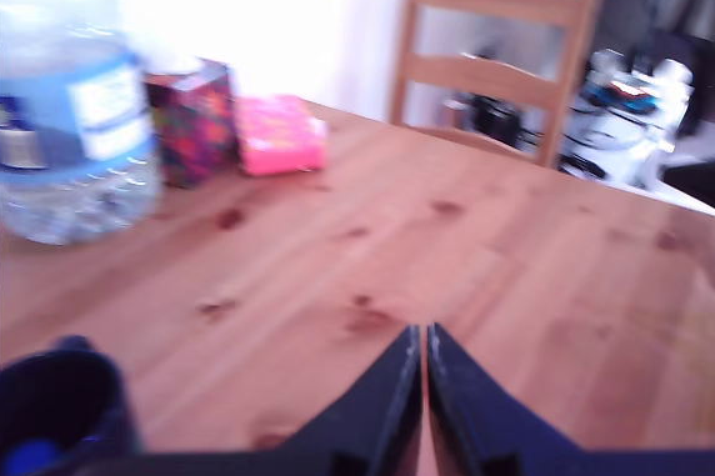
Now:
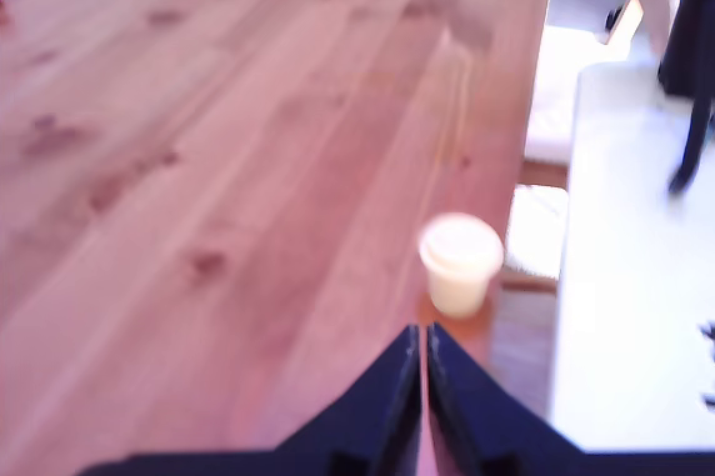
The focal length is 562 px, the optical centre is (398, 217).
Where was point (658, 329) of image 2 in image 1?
out of view
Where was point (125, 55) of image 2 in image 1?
[419, 243]
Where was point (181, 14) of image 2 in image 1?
[460, 207]
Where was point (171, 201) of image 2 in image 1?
hidden
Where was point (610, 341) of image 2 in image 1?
out of view
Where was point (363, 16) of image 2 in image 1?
[618, 240]
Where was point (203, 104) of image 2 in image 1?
[484, 309]
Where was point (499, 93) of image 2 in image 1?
out of view
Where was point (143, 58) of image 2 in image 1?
[433, 248]
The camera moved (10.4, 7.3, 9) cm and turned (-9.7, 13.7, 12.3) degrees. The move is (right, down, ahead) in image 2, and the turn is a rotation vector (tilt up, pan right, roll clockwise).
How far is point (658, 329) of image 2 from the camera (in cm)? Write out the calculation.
Same point in image 1: out of view, so can't triangulate
Depth by eye ≈ 25.3 cm
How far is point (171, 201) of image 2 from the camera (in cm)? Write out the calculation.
Same point in image 1: hidden, so can't triangulate
Depth by eye ≈ 33.1 cm
